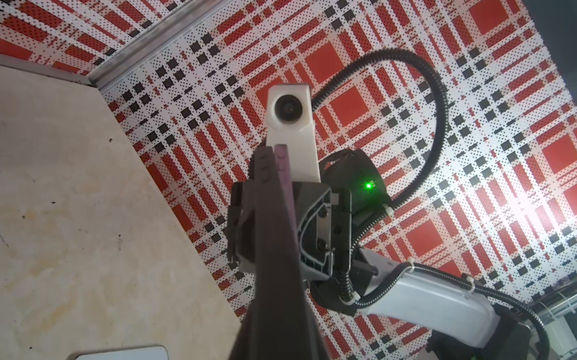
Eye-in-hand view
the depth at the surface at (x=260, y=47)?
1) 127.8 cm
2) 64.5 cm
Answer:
2
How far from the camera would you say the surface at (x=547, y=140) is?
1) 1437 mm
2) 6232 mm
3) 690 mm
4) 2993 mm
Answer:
3
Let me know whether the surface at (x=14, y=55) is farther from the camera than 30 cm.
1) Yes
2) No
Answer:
1
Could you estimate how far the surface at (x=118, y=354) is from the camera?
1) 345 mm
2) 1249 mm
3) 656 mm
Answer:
1
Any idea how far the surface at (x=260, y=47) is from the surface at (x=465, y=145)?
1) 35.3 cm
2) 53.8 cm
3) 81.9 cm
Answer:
2
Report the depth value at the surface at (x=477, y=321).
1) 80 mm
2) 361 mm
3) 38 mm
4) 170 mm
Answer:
2
